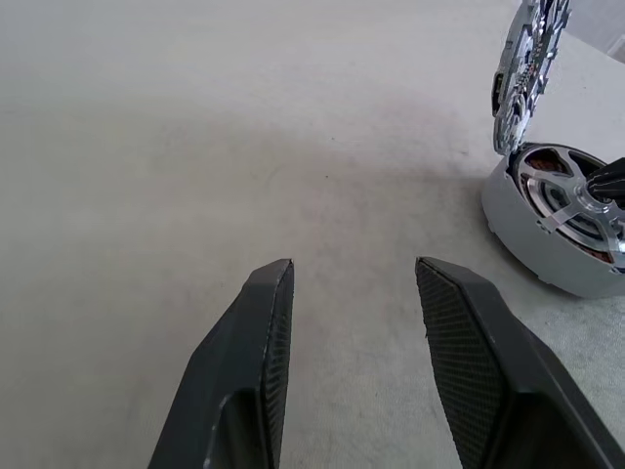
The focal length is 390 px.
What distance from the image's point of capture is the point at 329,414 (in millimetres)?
102

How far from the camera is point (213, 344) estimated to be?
0.07m

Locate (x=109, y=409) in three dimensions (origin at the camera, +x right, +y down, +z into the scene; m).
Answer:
(-0.049, 0.042, 0.092)

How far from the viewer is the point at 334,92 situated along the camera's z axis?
0.22m

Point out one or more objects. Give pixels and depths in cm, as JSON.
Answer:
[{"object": "housing", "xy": [527, 234], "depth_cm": 15.0}]

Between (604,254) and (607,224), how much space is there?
1.6 cm

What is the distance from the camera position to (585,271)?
0.463 ft

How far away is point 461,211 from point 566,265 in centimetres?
4.7

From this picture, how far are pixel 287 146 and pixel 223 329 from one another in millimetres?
122

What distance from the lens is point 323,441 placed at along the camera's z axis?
0.321ft

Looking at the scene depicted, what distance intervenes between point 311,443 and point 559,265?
4.52 inches

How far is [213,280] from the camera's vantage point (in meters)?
0.12

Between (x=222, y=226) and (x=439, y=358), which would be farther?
(x=222, y=226)

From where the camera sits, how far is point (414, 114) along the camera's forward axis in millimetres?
219

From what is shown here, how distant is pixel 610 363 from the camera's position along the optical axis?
0.14m

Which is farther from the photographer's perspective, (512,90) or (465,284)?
(512,90)

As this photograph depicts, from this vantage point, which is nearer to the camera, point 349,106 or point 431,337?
point 431,337

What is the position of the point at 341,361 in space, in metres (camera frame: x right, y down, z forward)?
(0.009, 0.036, 0.112)
